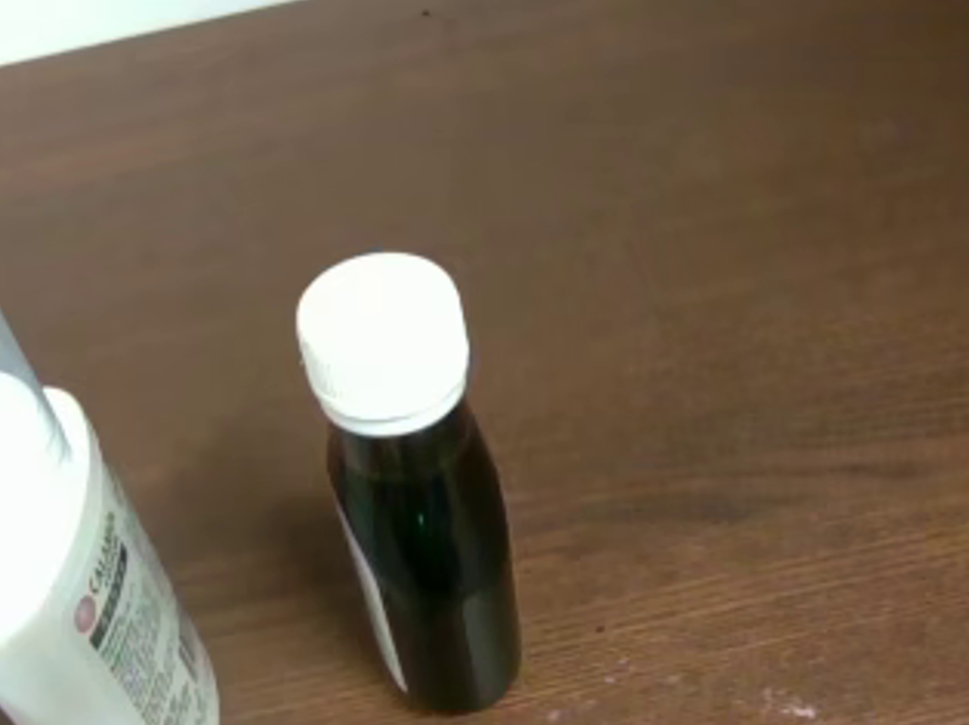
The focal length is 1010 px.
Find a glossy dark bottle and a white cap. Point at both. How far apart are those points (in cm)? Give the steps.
Glossy dark bottle: pixel (415, 479), depth ≈ 19.1 cm
White cap: pixel (381, 322), depth ≈ 17.8 cm
Gap across the image ≈ 2.9 cm
Depth gap = 19.1 - 17.8 = 1.3 cm
Total distance = sqrt(gap across the image^2 + depth gap^2) = sqrt(2.9^2 + 1.3^2) = 3.2 cm
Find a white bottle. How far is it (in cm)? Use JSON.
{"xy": [44, 587], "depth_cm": 16.8}
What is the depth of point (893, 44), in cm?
44.1
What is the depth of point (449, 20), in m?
0.52
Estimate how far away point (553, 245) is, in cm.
37.4
